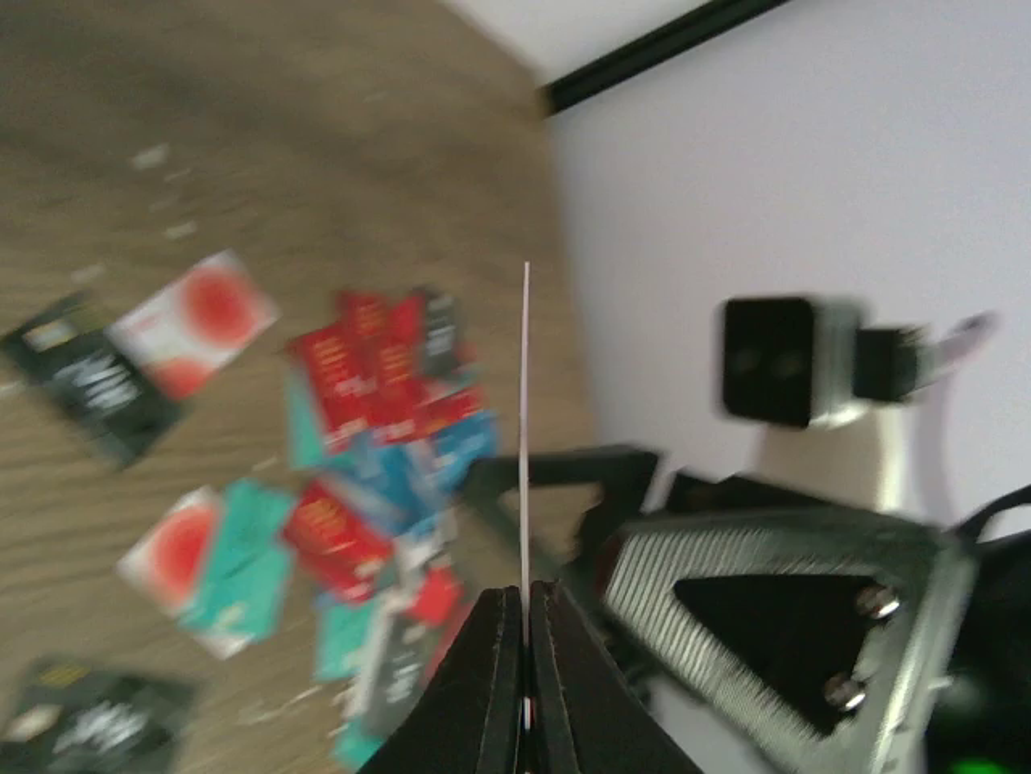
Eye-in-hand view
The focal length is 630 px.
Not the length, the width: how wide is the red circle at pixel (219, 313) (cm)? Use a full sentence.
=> The real-world width of the red circle at pixel (219, 313) is close to 4.3 centimetres.
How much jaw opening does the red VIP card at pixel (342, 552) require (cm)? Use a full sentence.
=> Edge to edge, the red VIP card at pixel (342, 552) spans 4.8 centimetres.
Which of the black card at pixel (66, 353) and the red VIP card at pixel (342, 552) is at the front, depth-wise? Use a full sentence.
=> Weighing the black card at pixel (66, 353) against the red VIP card at pixel (342, 552) for camera distance, the nearer is the black card.
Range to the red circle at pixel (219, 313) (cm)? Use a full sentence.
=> The estimated depth of the red circle at pixel (219, 313) from the camera is 39.2 centimetres.
